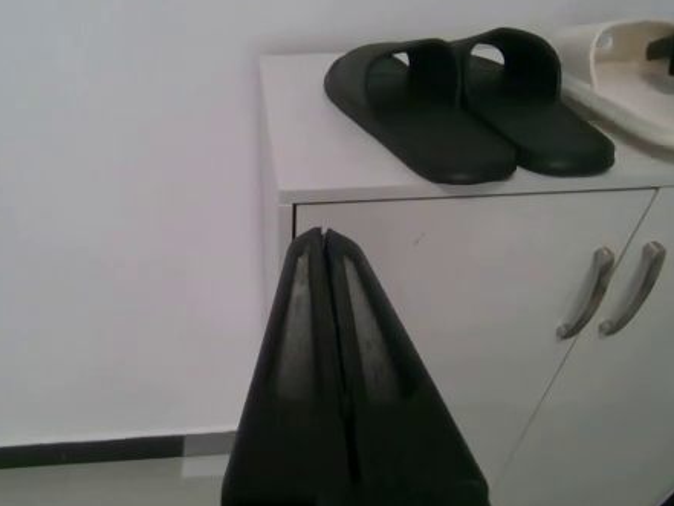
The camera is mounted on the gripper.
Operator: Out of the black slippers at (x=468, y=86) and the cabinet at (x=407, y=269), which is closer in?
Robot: The cabinet.
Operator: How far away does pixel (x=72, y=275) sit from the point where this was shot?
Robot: 58.7 centimeters.
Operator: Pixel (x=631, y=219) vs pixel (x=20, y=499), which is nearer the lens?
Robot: Pixel (x=631, y=219).
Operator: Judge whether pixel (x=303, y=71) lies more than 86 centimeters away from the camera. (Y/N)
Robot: N.
